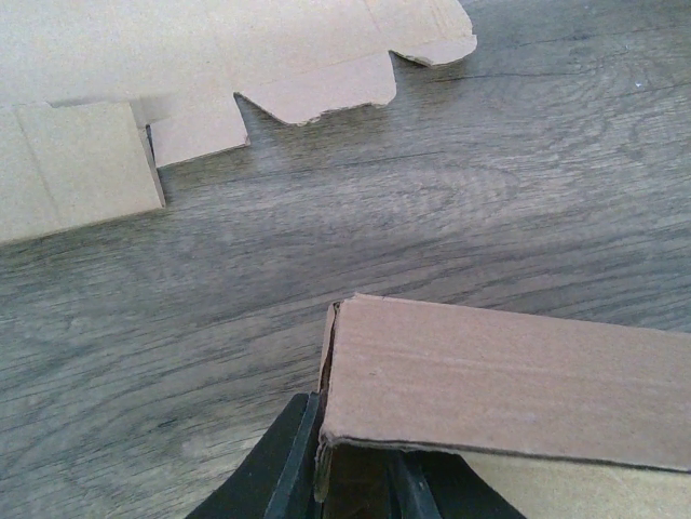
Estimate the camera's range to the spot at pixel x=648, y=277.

207 mm

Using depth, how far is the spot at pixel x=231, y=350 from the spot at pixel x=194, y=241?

56 mm

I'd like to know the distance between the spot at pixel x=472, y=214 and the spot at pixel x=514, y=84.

87 mm

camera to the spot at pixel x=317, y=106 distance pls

208 mm

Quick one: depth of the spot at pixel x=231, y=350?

188 mm

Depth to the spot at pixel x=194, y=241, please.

202 mm

